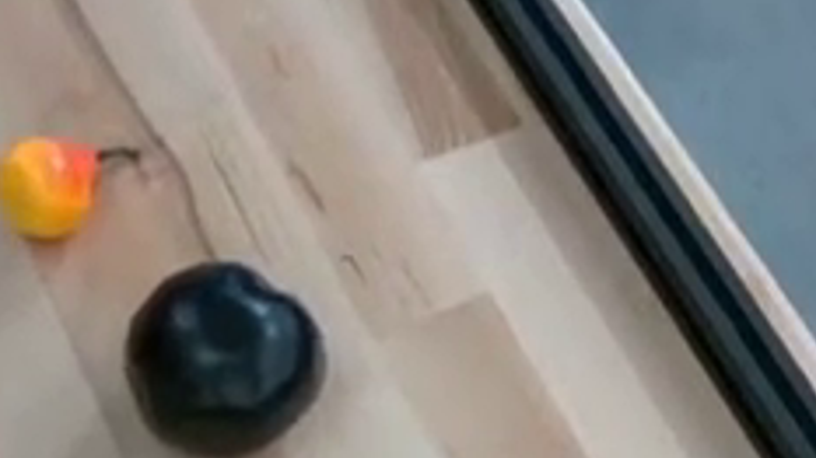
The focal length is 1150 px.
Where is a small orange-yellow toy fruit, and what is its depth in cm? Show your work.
Position in the image: (50, 169)
Edge pixels: (43, 138), (43, 239)
Apparent size = 239 − 138 = 101 px
Actual size ≈ 3.2 cm
Distance = focal length × actual size / apparent size = 1150 × 3.2 / 101 = 36.4 cm
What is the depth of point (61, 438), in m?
0.350
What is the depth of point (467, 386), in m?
0.374
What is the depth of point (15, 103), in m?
0.393
